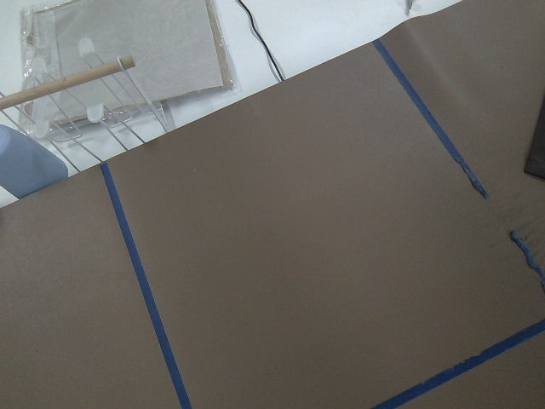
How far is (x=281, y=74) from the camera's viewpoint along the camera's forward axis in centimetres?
65.3

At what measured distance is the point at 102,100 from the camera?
63.4cm

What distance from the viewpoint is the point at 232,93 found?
2.133ft

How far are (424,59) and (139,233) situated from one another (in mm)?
432

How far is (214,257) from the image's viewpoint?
0.467 metres

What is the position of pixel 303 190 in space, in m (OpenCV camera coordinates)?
(0.037, -0.020, 0.484)

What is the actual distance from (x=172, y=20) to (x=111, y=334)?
1.748ft

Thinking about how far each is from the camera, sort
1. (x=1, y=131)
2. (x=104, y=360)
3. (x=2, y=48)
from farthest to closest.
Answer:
(x=2, y=48), (x=1, y=131), (x=104, y=360)

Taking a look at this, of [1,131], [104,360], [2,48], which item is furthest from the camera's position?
[2,48]

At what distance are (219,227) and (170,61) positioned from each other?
349 millimetres

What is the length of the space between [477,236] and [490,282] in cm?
5.2

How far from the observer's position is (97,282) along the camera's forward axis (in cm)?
46.9

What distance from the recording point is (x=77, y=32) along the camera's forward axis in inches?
28.01

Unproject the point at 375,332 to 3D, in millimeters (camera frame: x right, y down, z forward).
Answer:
(110, 136, 427)

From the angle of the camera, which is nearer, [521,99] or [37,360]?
[37,360]

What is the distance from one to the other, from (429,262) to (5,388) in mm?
496

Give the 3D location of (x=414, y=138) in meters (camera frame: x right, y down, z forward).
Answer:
(0.175, -0.085, 0.492)

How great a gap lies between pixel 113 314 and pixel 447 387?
14.59 inches

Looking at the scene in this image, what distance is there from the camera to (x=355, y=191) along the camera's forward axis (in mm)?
478

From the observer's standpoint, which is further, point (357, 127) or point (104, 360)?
point (357, 127)

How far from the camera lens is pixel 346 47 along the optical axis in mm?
661

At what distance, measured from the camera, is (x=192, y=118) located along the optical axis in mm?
643
